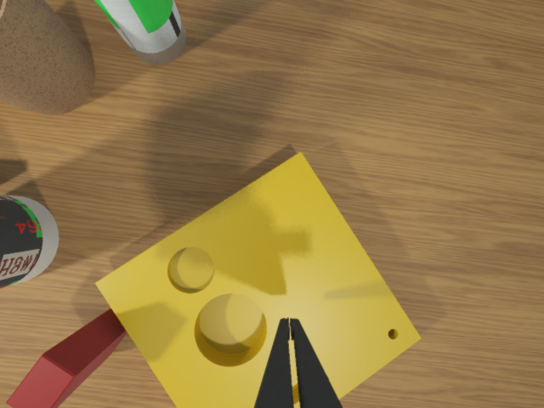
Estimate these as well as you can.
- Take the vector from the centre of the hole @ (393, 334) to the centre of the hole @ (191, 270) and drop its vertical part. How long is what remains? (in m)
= 0.16
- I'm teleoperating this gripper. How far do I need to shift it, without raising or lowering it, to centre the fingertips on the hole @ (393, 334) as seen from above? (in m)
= 0.08
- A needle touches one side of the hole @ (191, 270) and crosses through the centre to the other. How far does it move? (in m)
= 0.03
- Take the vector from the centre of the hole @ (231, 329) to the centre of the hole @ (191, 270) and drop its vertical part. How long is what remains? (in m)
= 0.05
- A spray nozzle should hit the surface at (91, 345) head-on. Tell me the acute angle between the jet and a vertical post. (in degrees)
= 90
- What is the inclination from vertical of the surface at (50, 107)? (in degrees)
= 7
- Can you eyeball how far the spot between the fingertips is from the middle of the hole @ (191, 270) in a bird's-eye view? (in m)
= 0.07
